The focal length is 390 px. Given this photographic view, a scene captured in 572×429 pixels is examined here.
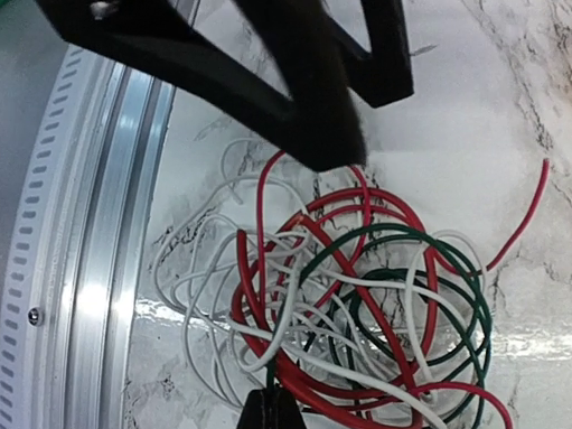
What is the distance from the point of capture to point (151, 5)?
3.02 inches

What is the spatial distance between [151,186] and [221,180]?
0.137 feet

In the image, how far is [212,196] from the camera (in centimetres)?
16.9

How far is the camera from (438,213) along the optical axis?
13.6 cm

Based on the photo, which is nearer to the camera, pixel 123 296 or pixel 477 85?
pixel 477 85

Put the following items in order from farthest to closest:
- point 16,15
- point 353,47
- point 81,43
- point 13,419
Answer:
point 16,15, point 13,419, point 353,47, point 81,43

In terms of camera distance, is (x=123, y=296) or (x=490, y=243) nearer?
(x=490, y=243)

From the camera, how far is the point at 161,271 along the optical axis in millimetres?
168

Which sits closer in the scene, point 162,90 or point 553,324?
point 553,324

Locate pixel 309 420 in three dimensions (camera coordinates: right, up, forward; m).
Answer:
(0.009, -0.077, 0.130)

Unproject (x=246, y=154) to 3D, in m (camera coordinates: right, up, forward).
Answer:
(-0.017, 0.027, 0.170)

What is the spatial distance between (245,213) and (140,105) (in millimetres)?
101

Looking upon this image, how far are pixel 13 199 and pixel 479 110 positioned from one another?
0.29 metres

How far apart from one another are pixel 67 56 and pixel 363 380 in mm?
303

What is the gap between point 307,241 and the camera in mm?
144

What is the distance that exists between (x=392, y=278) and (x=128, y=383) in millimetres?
128

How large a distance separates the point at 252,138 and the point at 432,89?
0.08 metres

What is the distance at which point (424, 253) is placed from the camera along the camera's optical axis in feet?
0.40

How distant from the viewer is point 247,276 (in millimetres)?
129

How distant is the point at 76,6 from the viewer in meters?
0.07

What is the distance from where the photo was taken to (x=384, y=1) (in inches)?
3.49

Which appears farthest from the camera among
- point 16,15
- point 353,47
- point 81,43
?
point 16,15

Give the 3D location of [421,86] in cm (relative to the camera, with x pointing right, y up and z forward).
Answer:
(5.8, 5.4, 15.1)
